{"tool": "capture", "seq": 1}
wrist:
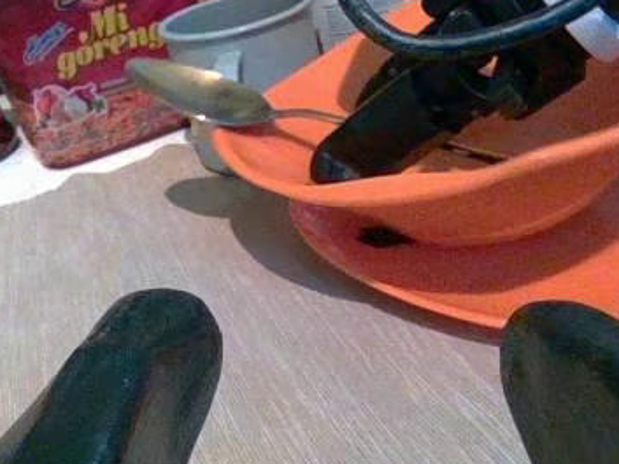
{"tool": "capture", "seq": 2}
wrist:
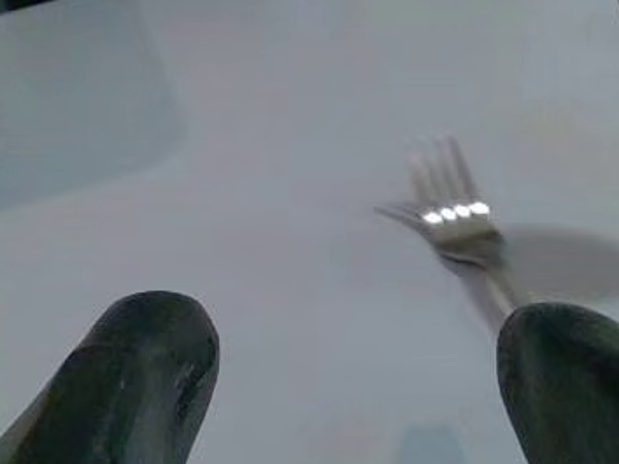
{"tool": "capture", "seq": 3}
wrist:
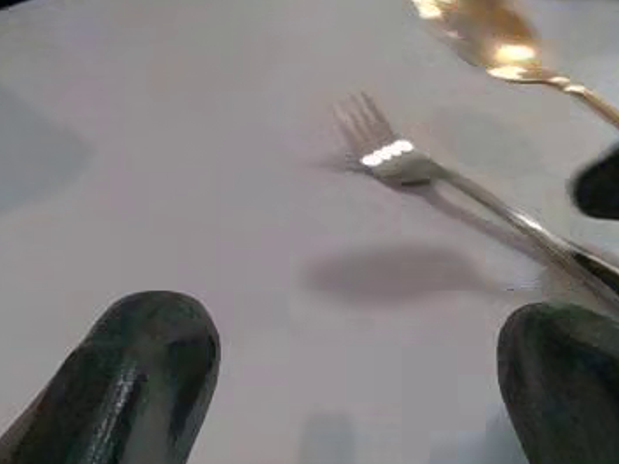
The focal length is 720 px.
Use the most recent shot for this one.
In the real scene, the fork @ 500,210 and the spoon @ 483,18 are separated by 3.1 inches, point to point.
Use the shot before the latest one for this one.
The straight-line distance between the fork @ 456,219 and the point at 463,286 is 1.4 inches.
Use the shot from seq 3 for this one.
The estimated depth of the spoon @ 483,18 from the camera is 11.2 inches.
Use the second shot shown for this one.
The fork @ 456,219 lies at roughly 11.3 inches from the camera.
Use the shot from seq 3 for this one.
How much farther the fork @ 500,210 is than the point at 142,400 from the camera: 9.0 inches.
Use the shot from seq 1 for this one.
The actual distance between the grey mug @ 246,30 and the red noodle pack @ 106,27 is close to 5.1 inches.
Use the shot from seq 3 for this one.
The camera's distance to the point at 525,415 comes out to 3.8 inches.
